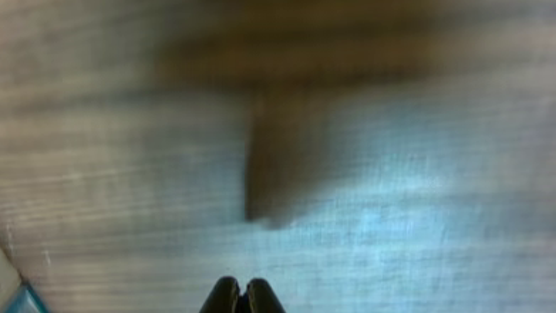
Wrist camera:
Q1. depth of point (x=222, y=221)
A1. 11.0 cm.

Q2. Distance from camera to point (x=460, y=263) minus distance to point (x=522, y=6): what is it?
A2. 2.7 cm.

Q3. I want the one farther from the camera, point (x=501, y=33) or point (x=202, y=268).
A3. Point (x=202, y=268).

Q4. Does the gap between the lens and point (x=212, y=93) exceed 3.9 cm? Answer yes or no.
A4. Yes.

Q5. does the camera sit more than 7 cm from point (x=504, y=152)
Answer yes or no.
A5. Yes.

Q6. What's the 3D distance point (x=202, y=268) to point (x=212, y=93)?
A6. 4.7 cm.

